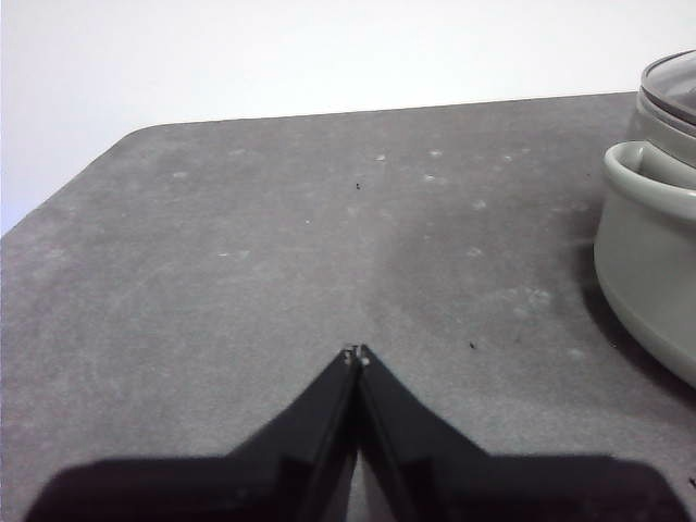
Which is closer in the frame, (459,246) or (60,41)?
(459,246)

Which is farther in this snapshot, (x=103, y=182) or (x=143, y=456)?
(x=103, y=182)

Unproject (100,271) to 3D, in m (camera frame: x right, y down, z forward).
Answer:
(-0.211, 0.008, 0.409)

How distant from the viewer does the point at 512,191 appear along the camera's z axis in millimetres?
480

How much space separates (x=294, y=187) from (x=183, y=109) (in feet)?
1.022

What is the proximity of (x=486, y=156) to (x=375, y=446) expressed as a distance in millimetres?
513

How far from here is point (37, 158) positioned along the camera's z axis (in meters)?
0.735

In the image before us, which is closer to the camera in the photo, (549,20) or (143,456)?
(143,456)

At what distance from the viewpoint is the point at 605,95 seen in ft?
2.345

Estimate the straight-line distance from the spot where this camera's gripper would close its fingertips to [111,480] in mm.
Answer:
83

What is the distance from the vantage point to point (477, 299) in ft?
1.125

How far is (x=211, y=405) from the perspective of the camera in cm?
28.1

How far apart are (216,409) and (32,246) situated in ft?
0.984

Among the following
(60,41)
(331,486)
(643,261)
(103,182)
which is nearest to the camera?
(331,486)

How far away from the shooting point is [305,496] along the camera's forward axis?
0.224 ft

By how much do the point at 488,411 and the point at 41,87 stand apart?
2.439 ft

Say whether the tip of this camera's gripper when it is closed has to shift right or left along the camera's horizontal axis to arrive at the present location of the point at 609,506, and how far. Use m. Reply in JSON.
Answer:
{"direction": "right", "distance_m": 0.027}

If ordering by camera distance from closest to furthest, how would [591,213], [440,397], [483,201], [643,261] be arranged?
[643,261], [440,397], [591,213], [483,201]

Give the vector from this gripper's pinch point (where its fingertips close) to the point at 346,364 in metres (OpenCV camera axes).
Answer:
(-0.002, -0.003, -0.017)

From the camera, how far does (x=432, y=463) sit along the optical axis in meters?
0.057

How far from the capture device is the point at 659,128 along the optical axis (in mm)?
236

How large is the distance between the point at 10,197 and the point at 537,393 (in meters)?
0.804

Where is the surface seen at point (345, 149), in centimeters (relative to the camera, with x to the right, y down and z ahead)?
(-1.3, -13.9, 60.8)

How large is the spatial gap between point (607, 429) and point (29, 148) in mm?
811

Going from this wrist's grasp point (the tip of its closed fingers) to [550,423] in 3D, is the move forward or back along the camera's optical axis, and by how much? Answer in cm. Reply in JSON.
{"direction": "forward", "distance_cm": 12.1}

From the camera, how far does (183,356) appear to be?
31.5 cm

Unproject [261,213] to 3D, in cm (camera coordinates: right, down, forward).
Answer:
(-9.2, -4.7, 47.7)
